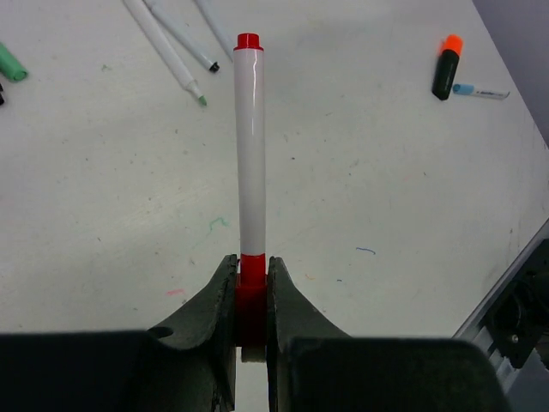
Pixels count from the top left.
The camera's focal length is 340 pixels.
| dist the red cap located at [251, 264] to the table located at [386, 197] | 27.7 cm. |
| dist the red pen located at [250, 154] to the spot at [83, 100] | 20.2 cm. |
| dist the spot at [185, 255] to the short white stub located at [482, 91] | 48.4 cm. |
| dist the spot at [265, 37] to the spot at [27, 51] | 20.0 cm. |
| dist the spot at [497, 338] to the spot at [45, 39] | 52.6 cm. |
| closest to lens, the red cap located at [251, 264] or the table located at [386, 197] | The red cap. |
